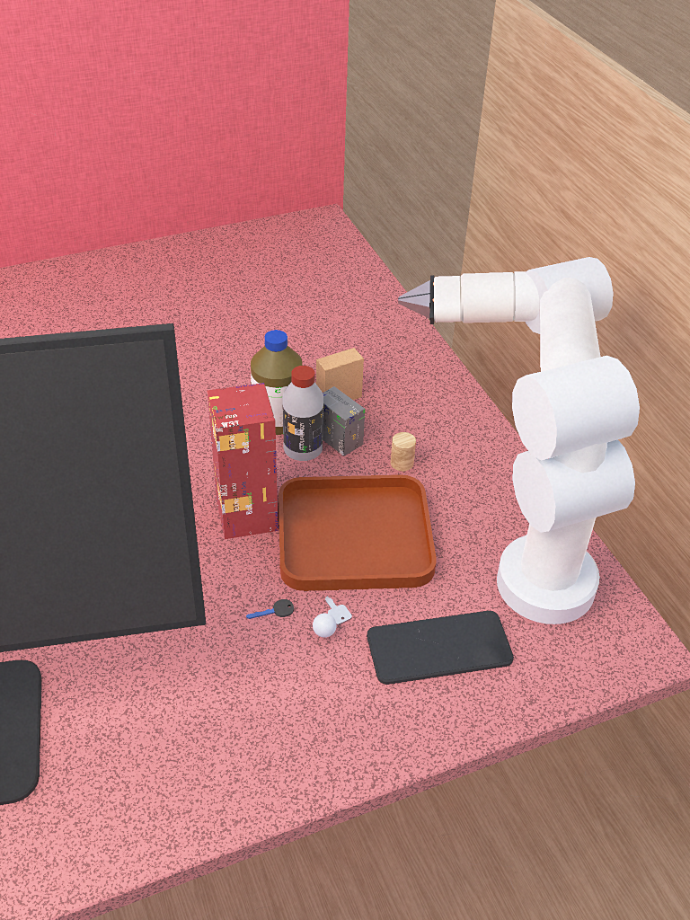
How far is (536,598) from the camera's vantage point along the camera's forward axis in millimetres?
1192

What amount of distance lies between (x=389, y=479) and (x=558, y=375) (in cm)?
35.8

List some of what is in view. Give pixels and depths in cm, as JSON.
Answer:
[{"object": "key", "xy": [277, 609], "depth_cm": 121.0}, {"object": "bottle", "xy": [303, 416], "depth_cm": 133.9}]

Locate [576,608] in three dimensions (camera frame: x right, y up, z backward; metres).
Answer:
(0.268, -0.172, -1.193)

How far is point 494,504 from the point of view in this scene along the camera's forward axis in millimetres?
1347

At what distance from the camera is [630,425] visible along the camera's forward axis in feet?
3.486

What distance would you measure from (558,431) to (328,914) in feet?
3.288

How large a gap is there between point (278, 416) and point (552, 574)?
442 millimetres

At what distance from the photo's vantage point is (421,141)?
11.599ft

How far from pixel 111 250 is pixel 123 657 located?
842 mm

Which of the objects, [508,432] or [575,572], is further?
[508,432]

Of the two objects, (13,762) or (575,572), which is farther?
(575,572)

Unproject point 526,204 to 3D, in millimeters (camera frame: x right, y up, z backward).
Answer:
(324, 456, -1835)

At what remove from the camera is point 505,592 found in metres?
1.219

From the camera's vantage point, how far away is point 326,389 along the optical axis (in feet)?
4.748

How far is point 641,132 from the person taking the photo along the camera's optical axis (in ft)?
4.888

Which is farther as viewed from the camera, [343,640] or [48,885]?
[343,640]

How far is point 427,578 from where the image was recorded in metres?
1.240
